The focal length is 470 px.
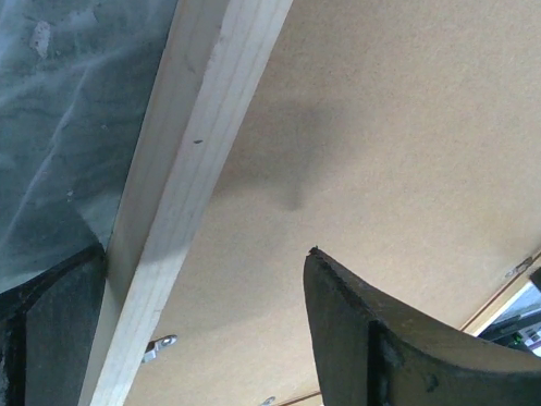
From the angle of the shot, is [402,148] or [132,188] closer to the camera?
[132,188]

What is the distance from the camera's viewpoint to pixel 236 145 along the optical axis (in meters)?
0.134

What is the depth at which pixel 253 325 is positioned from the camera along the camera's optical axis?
8.53 inches

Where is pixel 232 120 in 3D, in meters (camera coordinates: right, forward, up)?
(-0.009, 0.110, 0.019)

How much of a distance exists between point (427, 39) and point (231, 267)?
99 millimetres

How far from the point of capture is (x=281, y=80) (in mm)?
126

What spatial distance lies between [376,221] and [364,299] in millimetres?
108

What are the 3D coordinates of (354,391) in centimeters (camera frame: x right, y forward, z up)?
(1.6, 9.5, -3.7)

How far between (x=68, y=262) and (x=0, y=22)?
61mm

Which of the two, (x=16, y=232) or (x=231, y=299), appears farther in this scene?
(x=231, y=299)

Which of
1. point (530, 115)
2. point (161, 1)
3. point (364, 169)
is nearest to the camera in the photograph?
point (161, 1)

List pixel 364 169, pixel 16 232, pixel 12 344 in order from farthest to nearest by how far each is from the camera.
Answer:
1. pixel 364 169
2. pixel 16 232
3. pixel 12 344

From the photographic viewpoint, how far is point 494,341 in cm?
54.8

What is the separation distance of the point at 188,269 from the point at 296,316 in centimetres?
8.8

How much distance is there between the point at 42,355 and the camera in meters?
0.094

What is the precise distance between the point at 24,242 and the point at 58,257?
13 mm

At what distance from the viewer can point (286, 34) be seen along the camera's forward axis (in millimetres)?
117

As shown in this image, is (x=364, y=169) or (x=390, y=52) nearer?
(x=390, y=52)

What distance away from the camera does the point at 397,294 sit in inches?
10.98

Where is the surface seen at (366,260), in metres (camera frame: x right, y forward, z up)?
(0.044, 0.228, -0.027)

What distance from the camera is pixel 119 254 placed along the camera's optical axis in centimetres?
13.7

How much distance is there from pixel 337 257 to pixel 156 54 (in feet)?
0.429

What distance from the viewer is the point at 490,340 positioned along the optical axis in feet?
1.754
